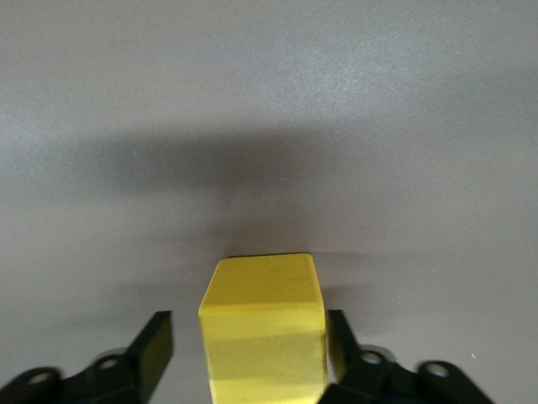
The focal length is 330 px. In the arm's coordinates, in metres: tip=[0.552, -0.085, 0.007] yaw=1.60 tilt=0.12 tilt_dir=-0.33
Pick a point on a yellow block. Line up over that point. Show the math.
Yellow block: at (264, 332)
Where the gripper would land: (249, 321)
Gap right in the picture ~ 0.009 m
Gap up in the picture ~ 0.013 m (as if seen from straight overhead; perspective puts the point's pixel below the landing spot)
Picture right, in the arm's axes = (cos(yaw), sin(yaw)) = (cos(1.60), sin(1.60)) = (-0.029, 1.000)
Picture up, in the arm's axes = (-sin(yaw), cos(yaw)) = (-1.000, -0.029)
Move = gap right * picture right + gap up * picture up = 0.009 * (-0.029, 1.000) + 0.013 * (-1.000, -0.029) = (-0.013, 0.009) m
New position = tip + move = (0.552, -0.085) + (-0.013, 0.009) = (0.539, -0.076) m
Distance to move = sqrt((-0.013)**2 + 0.009**2) = 0.016 m
Already lined up (within 0.02 m)? 0.016 < 0.02, so yes
